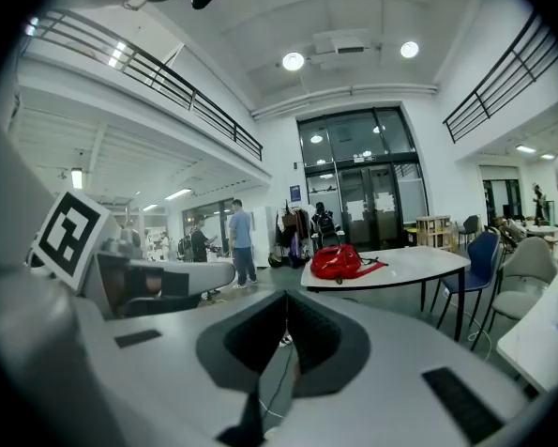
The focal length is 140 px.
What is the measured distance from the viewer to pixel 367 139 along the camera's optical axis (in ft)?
11.25

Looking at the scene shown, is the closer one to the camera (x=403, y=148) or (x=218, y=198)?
(x=403, y=148)

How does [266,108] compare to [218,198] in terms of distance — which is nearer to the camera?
[266,108]

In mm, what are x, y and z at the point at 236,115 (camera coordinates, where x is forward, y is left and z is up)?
(3261, 1191, 2968)

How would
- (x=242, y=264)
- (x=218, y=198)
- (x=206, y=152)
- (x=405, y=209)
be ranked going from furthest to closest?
1. (x=218, y=198)
2. (x=405, y=209)
3. (x=242, y=264)
4. (x=206, y=152)

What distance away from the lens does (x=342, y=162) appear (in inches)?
143.25

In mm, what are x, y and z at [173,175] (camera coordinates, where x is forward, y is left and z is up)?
(3029, 2686, 1204)

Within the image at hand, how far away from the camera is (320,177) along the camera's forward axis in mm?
3984

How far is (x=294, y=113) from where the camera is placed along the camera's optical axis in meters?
3.81

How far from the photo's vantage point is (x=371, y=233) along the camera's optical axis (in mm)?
3467

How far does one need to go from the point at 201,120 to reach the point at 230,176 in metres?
2.01

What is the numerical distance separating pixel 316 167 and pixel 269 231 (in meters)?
2.31

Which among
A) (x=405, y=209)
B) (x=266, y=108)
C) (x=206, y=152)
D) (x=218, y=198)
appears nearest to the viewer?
(x=206, y=152)

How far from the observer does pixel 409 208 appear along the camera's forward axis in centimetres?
306.4

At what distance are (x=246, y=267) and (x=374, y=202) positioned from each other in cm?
364.5

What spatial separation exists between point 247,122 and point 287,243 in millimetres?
3735

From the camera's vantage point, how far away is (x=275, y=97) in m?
3.80

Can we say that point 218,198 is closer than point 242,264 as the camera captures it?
No

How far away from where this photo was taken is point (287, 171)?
397.2 centimetres

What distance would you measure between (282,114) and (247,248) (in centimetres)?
431.0

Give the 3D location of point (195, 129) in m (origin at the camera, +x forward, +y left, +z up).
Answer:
(1.814, 1.330, 1.473)

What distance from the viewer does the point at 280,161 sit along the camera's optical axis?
159.03 inches

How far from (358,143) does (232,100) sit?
385.7cm
